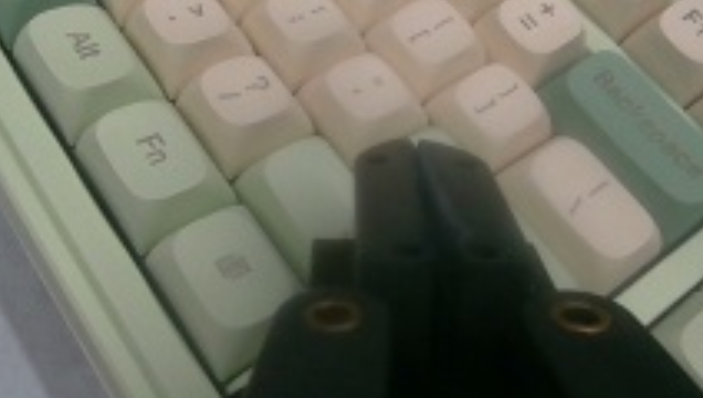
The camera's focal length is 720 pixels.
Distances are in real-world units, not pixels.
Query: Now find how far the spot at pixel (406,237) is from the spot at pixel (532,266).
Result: 0.6in.
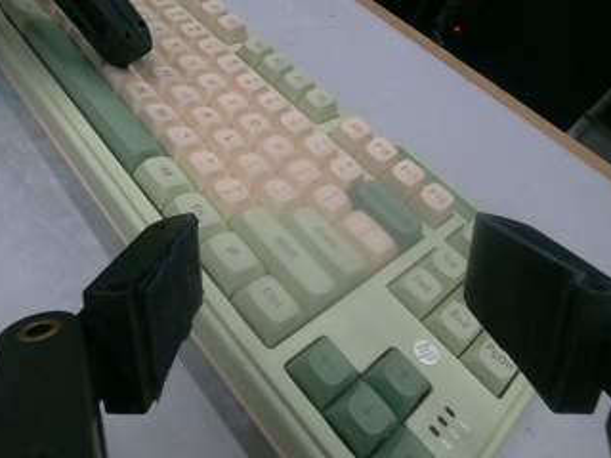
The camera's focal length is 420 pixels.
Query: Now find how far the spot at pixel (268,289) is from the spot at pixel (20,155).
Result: 5.4in.
